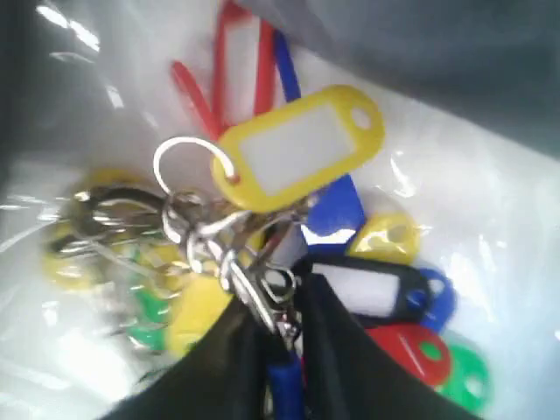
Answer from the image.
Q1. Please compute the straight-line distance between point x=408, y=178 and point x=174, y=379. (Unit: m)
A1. 0.104 meters

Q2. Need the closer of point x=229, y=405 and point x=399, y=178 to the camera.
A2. point x=229, y=405

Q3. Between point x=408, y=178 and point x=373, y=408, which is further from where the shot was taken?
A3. point x=408, y=178

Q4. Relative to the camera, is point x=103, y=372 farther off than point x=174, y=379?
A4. yes

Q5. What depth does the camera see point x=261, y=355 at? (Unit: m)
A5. 0.093 meters

